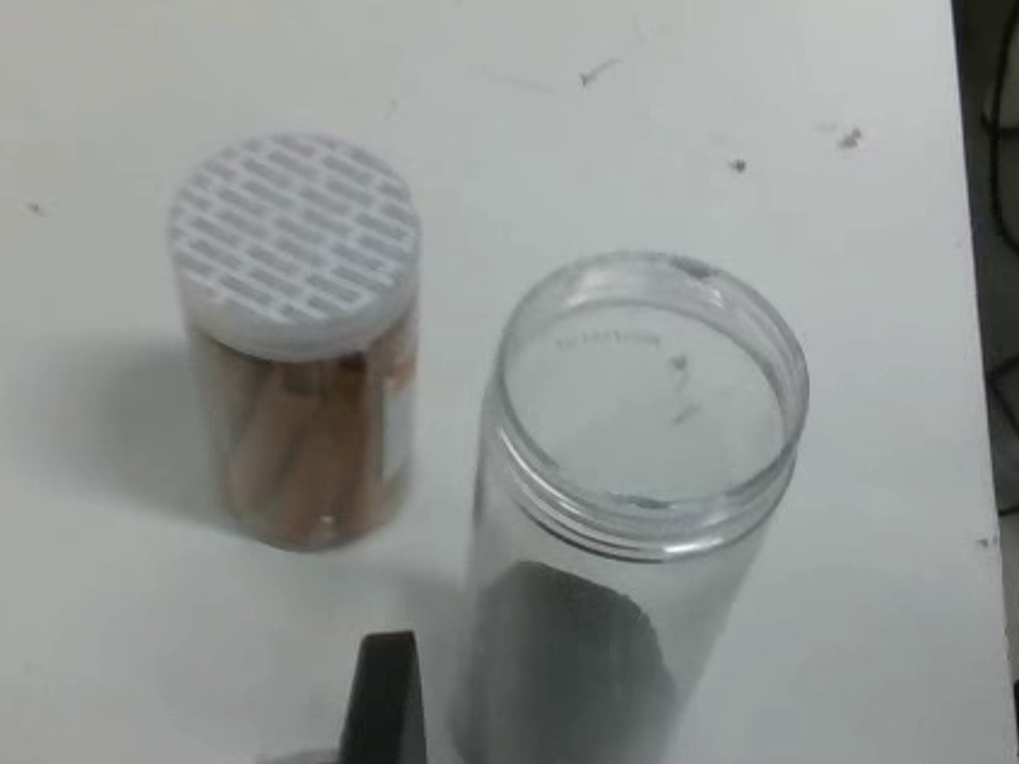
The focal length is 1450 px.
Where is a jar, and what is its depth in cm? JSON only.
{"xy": [641, 415], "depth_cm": 28.4}
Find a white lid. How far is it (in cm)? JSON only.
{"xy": [295, 232], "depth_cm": 36.8}
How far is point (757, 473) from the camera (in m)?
0.279
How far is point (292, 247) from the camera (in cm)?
36.5
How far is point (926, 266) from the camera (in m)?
0.530
